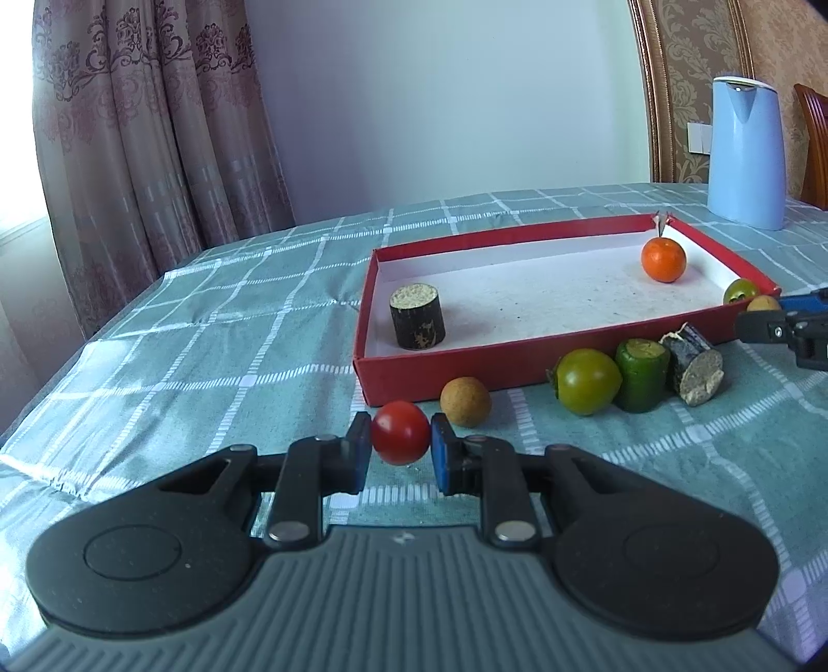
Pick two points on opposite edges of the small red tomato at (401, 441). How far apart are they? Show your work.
True size ≈ 2.5 cm
Opposite edges: (401, 400), (401, 465)
Size in the image = 465 - 400 = 65 px
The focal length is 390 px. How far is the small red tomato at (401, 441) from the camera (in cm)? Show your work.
Distance = focal length × true size / size in the image = 390 × 2.5 / 65 = 15.0 cm
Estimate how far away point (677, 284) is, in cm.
28.1
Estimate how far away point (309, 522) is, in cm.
6.4
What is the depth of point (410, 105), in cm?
107.3
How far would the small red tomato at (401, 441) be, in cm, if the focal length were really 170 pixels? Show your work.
Distance = focal length × true size / size in the image = 170 × 2.5 / 65 = 6.5 cm
